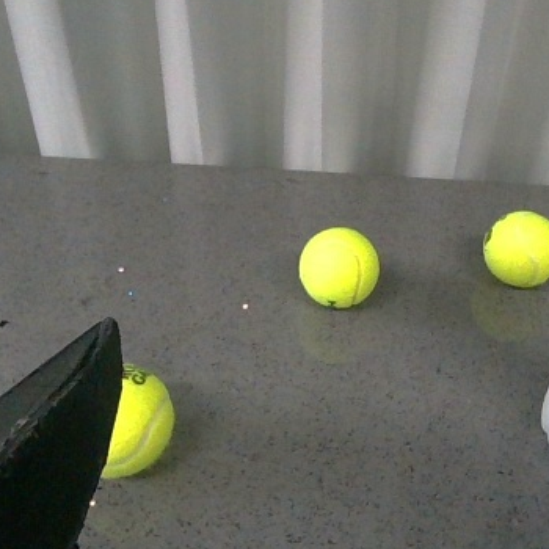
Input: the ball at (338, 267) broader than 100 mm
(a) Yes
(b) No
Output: b
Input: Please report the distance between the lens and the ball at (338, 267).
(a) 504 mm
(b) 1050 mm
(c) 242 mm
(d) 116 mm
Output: a
